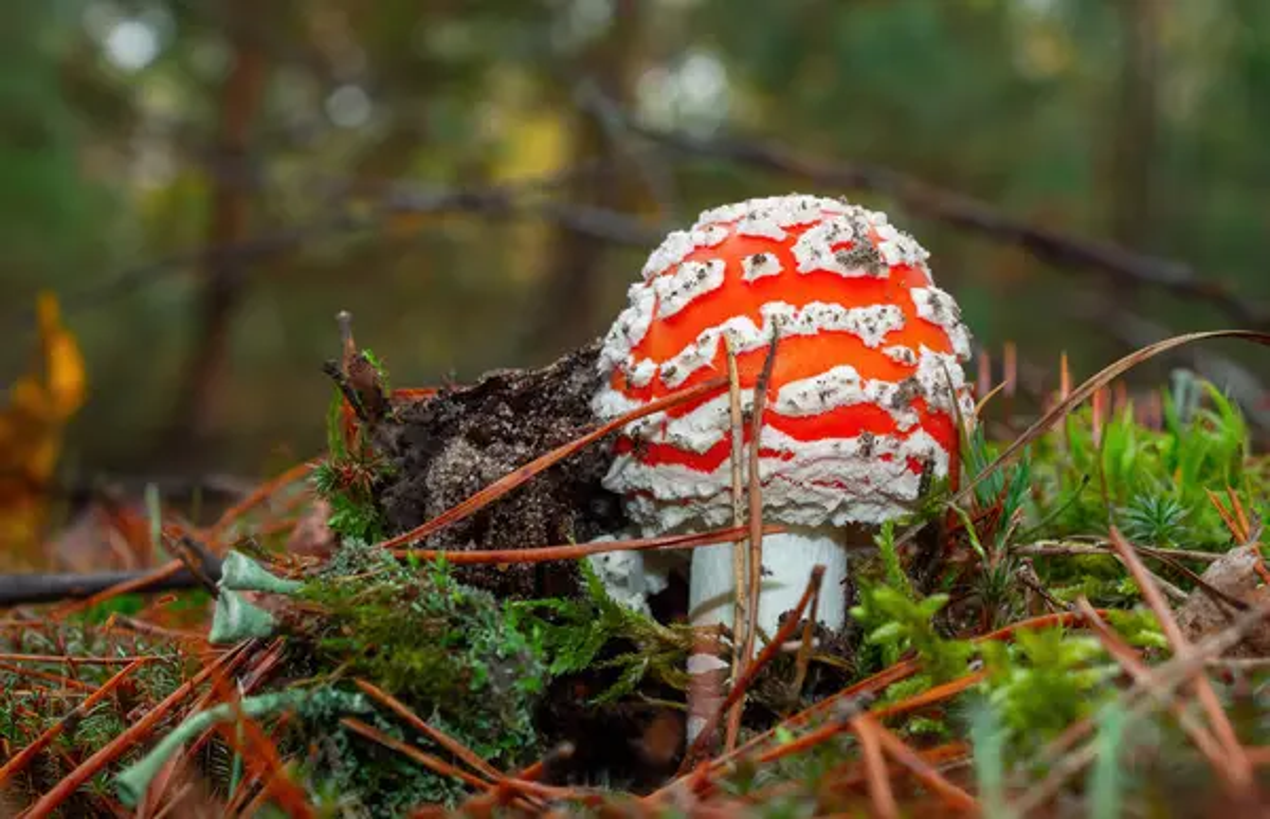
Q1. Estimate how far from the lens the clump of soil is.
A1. 242 millimetres

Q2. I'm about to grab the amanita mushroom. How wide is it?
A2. 52 millimetres

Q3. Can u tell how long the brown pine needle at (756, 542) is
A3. 54 millimetres

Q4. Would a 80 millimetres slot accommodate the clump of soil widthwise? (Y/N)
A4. Y

